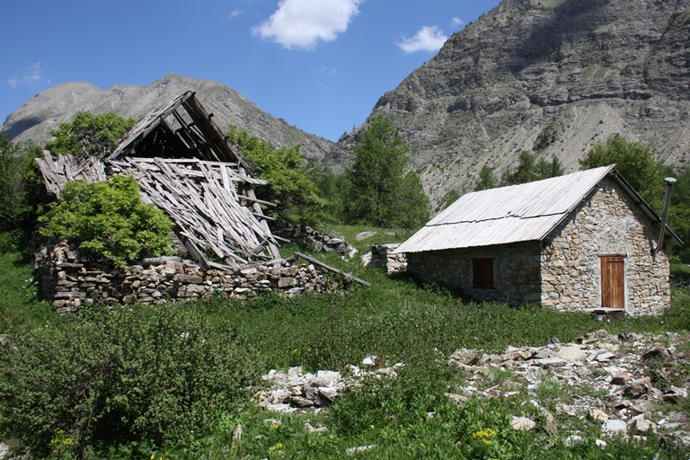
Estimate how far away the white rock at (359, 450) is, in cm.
520.3
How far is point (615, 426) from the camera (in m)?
5.332
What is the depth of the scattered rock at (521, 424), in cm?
527.9
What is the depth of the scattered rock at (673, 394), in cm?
600.0
